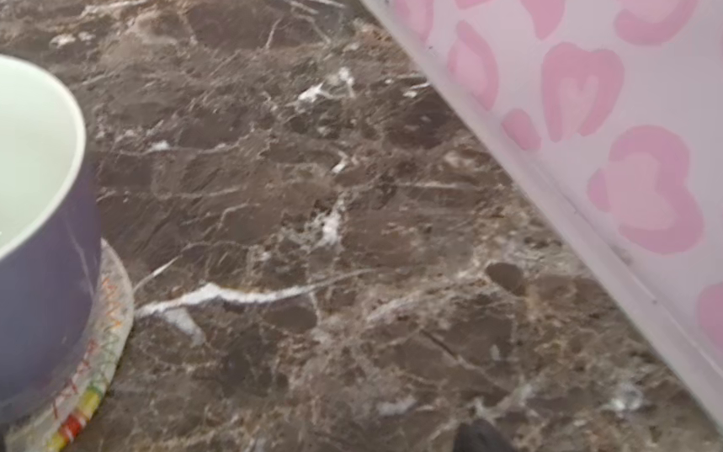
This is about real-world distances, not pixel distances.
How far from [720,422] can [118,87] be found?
0.299 metres

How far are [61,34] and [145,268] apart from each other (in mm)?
178

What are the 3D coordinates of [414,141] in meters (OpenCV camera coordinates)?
(0.026, -0.044, 0.321)

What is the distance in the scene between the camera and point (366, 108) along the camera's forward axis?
330 millimetres

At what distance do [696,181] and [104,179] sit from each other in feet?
0.954

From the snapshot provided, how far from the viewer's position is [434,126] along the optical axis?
1.090ft

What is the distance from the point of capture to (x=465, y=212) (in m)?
0.296

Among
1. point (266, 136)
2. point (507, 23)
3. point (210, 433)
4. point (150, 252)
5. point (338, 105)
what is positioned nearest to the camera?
point (210, 433)

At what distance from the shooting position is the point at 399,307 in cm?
25.5

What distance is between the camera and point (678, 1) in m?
0.307

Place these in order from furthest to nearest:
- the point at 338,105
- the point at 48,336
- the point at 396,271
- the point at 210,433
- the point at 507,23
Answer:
the point at 507,23 → the point at 338,105 → the point at 396,271 → the point at 210,433 → the point at 48,336

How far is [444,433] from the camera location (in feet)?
0.748

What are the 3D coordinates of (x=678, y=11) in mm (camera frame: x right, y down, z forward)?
(150, -100, 309)

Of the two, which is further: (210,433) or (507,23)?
(507,23)

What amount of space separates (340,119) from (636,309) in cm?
15.5

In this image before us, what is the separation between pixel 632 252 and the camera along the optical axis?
1.208 feet

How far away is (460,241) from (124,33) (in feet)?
0.752

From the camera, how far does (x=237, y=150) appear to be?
0.287 m

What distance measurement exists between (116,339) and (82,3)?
241mm

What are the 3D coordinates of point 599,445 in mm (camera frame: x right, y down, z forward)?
(79, 70, 241)

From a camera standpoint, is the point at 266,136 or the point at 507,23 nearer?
the point at 266,136

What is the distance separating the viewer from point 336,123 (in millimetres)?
316

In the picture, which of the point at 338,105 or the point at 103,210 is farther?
the point at 338,105
